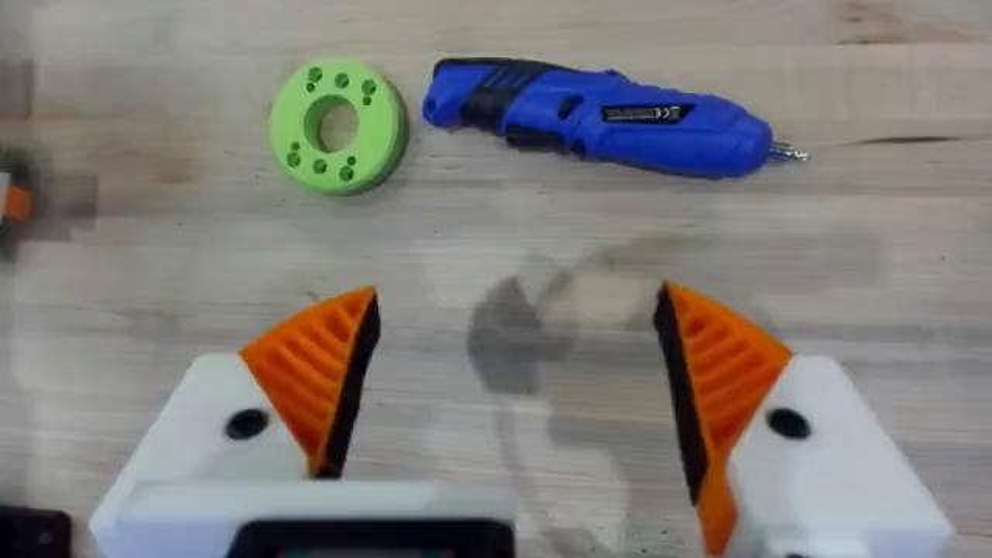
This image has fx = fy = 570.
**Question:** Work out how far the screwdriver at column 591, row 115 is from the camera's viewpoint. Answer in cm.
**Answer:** Around 31.8 centimeters.

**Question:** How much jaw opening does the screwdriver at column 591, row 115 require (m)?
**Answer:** The screwdriver at column 591, row 115: about 0.048 meters.

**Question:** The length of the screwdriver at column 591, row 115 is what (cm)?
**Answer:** Probably 22.2 centimeters.

